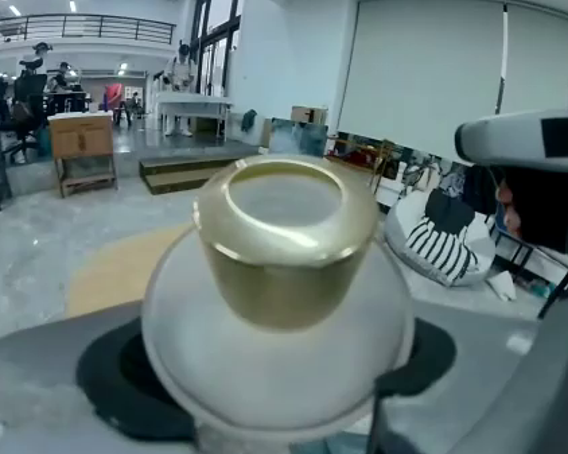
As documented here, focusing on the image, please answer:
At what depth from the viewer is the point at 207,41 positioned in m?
3.450

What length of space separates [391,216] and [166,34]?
7875 millimetres

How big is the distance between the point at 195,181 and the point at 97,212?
93.6cm

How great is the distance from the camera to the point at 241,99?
2.926 metres

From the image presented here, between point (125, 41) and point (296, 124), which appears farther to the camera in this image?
point (125, 41)

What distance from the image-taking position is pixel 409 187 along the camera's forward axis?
1781 millimetres

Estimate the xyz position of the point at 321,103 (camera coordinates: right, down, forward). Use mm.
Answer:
(464, -1445, 2105)

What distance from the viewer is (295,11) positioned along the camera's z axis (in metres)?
1.754

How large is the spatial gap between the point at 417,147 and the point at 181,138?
3189 mm

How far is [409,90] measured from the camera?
1.604m

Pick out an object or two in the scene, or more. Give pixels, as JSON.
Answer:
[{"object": "jar", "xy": [284, 290]}]

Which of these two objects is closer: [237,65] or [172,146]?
[172,146]

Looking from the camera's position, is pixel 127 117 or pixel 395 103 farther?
pixel 127 117

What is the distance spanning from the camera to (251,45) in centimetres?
241.1

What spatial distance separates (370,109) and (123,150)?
9.280 feet

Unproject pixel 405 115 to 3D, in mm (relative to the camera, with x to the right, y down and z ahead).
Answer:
(1286, -1093, 1733)

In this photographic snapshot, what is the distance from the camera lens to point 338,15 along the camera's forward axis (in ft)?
4.927

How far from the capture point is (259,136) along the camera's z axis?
9.378 feet
